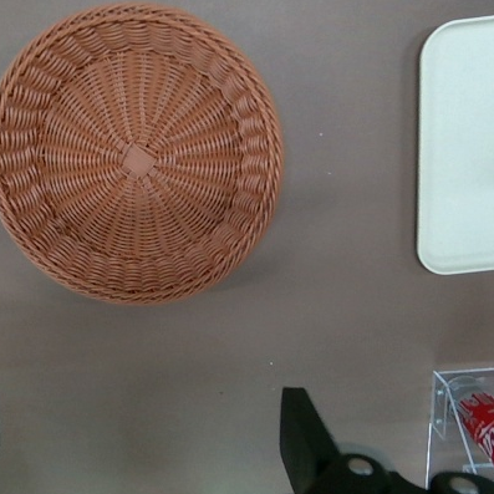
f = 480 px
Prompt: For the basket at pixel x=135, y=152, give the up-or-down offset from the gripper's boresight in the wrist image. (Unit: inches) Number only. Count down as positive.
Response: -3.4

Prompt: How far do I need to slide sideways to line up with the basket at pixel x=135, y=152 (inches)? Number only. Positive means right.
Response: -1.3

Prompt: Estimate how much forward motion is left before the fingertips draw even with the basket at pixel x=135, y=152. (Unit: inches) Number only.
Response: 14.3

